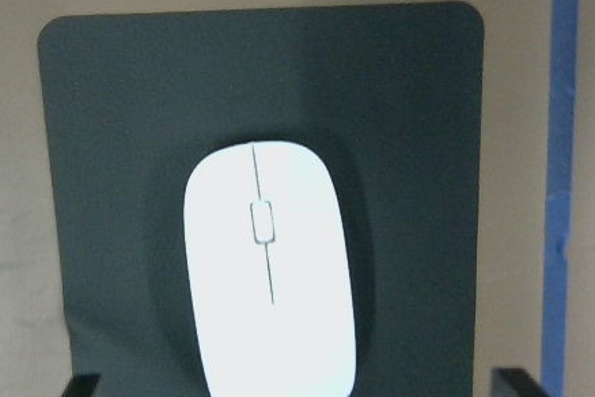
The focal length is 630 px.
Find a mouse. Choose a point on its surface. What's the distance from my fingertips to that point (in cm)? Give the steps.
Where the fingertips would meet: at (293, 385), depth ≈ 16.0 cm
Mouse: at (264, 229), depth ≈ 22.5 cm
Forward = object depth - fingertip depth = 22.5 - 16.0 = 6.5 cm
Right of the fingertips ≈ -0.6 cm
Down from the fingertips ≈ -3.2 cm
Total distance = √(forward² + right² + down²) = √(6.5² + (-0.6)² + (-3.2)²) = 7.3 cm
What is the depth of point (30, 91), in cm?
23.5
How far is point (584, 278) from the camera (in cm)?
25.6
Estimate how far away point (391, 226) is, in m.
0.25
